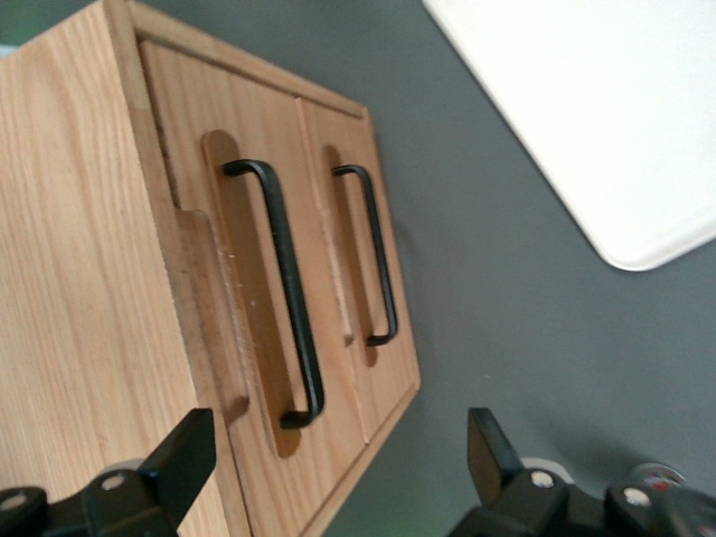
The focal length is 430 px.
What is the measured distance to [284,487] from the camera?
260mm

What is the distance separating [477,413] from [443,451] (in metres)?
0.464

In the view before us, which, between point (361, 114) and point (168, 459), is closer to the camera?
point (168, 459)

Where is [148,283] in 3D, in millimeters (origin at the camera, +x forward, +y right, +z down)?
(209, -105, 7)

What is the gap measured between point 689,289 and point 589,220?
11.2cm

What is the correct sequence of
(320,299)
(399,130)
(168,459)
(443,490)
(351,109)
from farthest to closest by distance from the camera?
(443,490)
(399,130)
(351,109)
(320,299)
(168,459)

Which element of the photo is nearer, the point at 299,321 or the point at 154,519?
the point at 154,519

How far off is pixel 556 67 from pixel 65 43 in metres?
0.410

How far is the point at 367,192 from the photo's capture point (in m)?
0.387

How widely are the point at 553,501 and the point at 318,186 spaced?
0.301m

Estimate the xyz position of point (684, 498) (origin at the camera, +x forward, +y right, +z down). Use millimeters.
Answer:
(89, 67, 48)

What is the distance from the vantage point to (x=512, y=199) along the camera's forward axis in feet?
1.521

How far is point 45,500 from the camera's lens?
0.318 ft

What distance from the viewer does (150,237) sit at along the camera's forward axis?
8.01 inches

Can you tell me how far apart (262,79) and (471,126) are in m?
0.250

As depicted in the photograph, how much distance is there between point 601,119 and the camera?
1.366 feet

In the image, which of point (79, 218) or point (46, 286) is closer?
point (79, 218)

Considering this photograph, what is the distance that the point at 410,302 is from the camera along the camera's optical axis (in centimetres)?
53.6

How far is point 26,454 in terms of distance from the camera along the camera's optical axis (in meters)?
0.282

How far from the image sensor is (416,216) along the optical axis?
511 mm

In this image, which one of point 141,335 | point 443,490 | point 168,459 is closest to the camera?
point 168,459

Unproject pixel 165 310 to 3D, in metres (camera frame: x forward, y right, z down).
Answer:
(0.207, -0.096, 0.020)

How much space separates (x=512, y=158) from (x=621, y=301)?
0.185m
